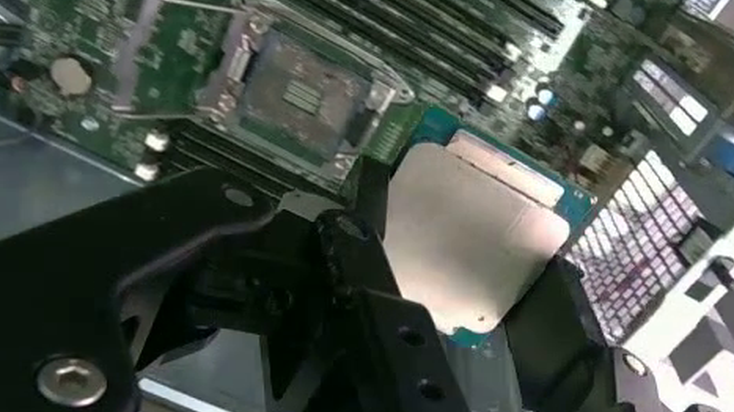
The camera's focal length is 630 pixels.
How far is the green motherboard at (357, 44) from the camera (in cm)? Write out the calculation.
Real span: about 32.5 cm
Opposite edges: (24, 44), (640, 44)
Span in pixels = 640 - 24 = 616 px
Distance = focal length * real span / span in pixels = 630 * 32.5 / 616 = 33.2 cm
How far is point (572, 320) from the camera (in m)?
0.14
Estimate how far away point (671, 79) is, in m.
0.28
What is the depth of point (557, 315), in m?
0.14
